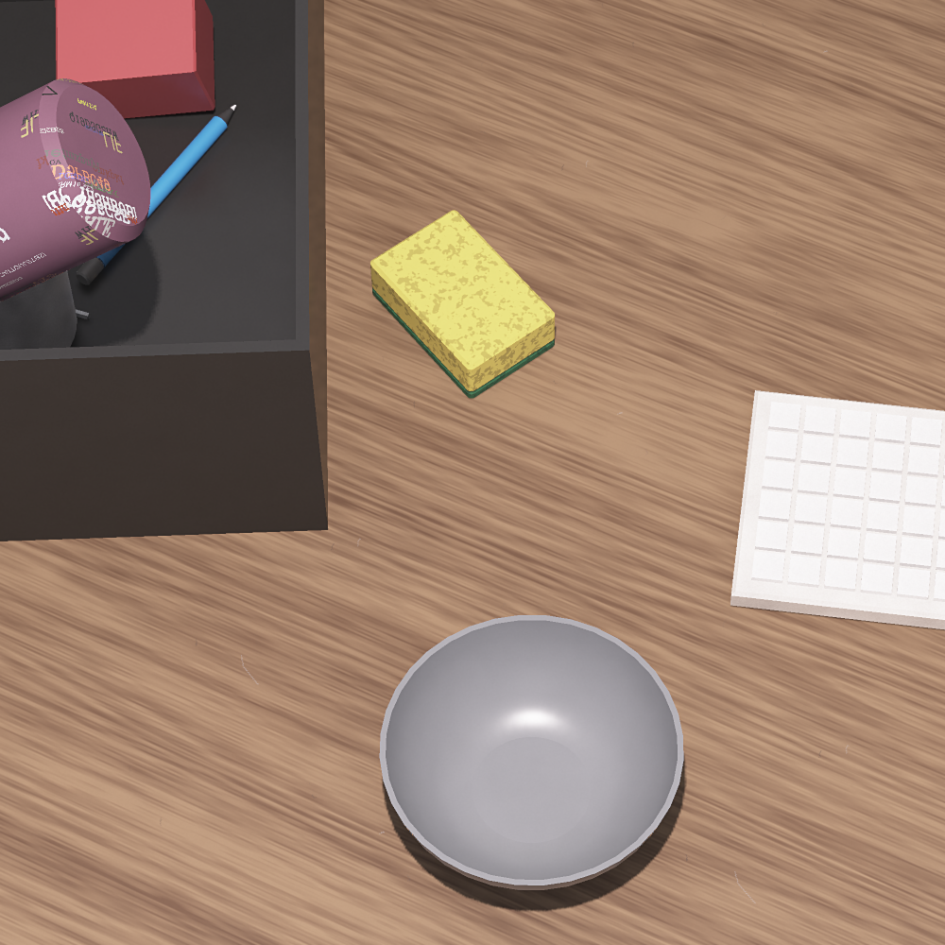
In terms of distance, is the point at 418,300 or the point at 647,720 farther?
the point at 418,300

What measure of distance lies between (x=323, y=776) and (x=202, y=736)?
6.7 centimetres

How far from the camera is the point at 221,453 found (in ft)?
5.573

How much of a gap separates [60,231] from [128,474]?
158 millimetres

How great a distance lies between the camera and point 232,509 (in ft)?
5.727

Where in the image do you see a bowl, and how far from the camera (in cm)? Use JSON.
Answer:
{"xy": [531, 751], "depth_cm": 168.8}

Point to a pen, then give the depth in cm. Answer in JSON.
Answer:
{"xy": [165, 184], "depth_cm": 187.6}

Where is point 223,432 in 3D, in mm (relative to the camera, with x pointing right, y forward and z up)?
(-127, 1682, 20)

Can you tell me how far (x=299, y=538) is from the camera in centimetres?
176.4

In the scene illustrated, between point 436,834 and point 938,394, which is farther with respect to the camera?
point 938,394

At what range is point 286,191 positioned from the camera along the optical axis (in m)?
1.884

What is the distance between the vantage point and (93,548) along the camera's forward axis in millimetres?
1762

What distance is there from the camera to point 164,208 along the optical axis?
1879mm

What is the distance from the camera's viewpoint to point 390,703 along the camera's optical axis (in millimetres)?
1652

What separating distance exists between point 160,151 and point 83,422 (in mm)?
280

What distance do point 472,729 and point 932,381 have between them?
333 millimetres

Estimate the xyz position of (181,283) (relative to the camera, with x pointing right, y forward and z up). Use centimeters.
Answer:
(-16.3, 185.1, 10.6)

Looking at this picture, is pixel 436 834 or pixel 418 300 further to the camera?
pixel 418 300

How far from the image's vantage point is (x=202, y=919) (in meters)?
1.646
